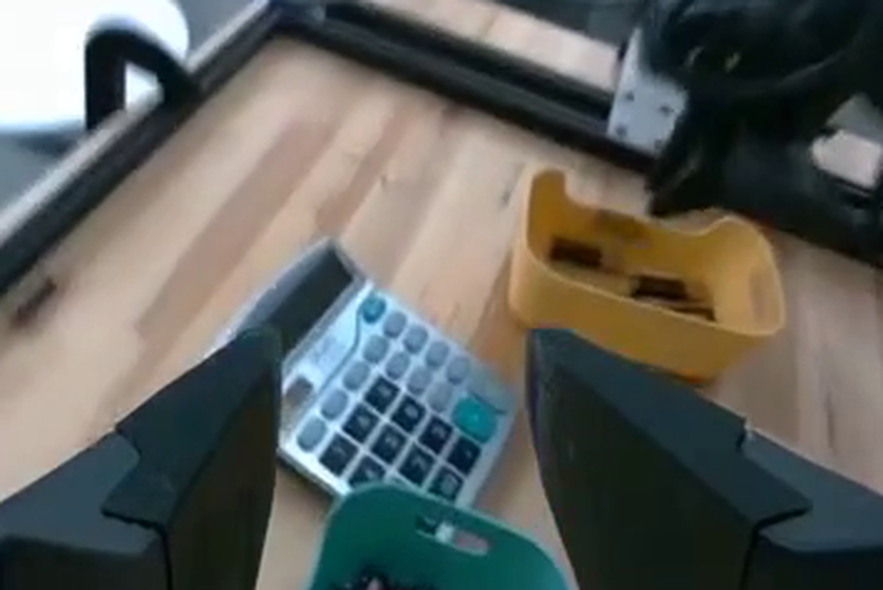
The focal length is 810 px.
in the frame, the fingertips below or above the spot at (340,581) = above
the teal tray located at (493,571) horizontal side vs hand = right
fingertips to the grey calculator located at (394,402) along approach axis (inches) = 10
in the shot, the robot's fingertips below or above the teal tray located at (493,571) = above
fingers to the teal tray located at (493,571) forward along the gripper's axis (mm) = 177
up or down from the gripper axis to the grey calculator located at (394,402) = down
